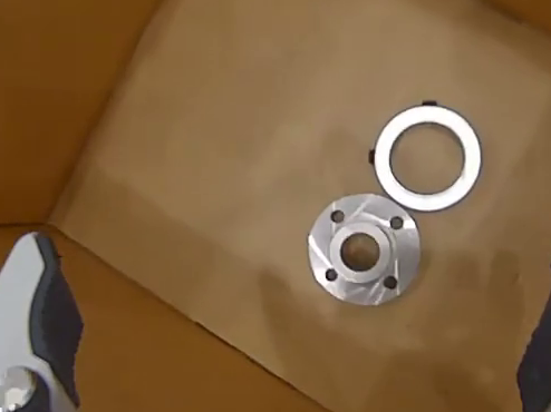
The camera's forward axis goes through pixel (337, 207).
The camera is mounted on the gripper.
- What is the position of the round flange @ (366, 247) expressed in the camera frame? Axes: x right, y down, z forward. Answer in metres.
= 0.023, 0.020, 0.271
